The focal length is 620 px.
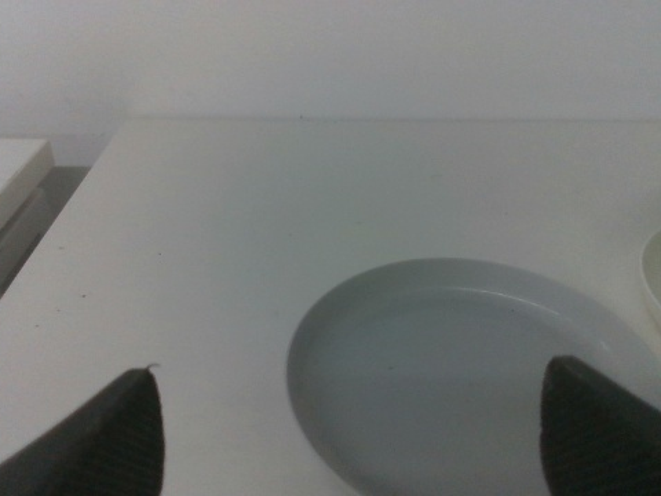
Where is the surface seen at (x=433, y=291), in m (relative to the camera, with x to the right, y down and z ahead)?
(0.062, 0.026, 0.374)

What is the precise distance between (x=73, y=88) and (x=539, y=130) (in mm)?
439

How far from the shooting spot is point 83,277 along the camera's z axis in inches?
15.50

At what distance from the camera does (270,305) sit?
37.1cm

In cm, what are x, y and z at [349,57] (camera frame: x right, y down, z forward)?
(1.7, -17.7, 57.8)

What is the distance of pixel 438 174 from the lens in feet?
1.666

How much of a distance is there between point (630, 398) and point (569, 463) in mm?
17

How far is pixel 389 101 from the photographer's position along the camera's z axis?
60.1 cm

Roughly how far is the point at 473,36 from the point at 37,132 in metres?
0.429

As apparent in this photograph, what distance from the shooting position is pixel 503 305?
365 millimetres

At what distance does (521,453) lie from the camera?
11.03 inches

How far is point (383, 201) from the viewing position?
18.58 inches

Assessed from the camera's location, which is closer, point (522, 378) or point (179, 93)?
point (522, 378)

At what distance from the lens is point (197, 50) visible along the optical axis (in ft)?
1.888

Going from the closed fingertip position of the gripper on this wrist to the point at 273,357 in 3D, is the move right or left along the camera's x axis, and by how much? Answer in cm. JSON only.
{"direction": "left", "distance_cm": 3.6}

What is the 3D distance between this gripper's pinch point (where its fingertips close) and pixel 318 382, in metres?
0.202

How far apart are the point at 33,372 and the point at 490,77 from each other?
18.13 inches

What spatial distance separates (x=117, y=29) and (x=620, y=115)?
47.9 centimetres

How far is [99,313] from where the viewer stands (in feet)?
1.200

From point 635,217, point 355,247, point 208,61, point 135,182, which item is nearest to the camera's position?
point 355,247

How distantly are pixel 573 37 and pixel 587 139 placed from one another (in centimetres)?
9.5

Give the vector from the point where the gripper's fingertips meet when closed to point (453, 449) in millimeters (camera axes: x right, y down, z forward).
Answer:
(51, 62, 164)

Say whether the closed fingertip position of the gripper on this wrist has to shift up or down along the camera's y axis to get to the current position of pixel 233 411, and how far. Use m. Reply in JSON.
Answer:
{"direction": "down", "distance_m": 0.050}

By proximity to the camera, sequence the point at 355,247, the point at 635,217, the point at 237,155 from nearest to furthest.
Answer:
the point at 355,247 → the point at 635,217 → the point at 237,155

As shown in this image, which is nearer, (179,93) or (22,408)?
(22,408)

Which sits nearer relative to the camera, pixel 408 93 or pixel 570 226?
pixel 570 226

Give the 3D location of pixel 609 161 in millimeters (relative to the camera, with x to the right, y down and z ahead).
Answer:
(234, -72, 523)
